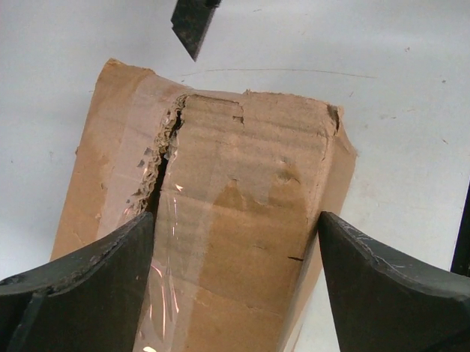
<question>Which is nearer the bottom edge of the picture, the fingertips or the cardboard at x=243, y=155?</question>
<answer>The fingertips.</answer>
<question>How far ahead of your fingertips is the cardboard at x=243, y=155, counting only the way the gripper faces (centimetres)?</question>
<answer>0.9</answer>
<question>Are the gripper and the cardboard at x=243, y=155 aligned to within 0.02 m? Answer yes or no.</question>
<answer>No.</answer>
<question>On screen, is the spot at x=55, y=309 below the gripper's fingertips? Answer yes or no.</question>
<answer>Yes.</answer>
